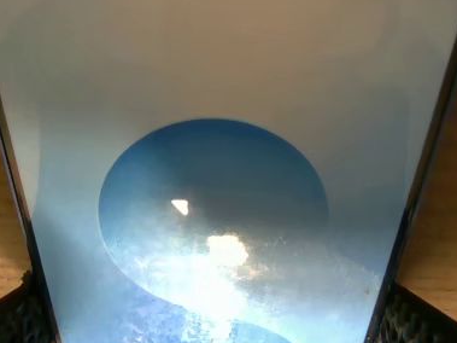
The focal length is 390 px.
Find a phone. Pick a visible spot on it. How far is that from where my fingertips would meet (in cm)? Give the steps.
Where the fingertips would meet: at (208, 303), depth: about 9.5 cm
Phone: at (222, 80), depth: about 6.1 cm
Forward = object depth - fingertip depth = 6.1 - 9.5 = -3.4 cm
Right of the fingertips: about 0.2 cm
Down from the fingertips: about -4.7 cm
Total distance = sqrt(forward^2 + right^2 + down^2) = sqrt((-3.4)^2 + 0.2^2 + (-4.7)^2) = 5.8 cm
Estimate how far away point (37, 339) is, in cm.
9.2
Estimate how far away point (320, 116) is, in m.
0.063
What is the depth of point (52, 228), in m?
0.076
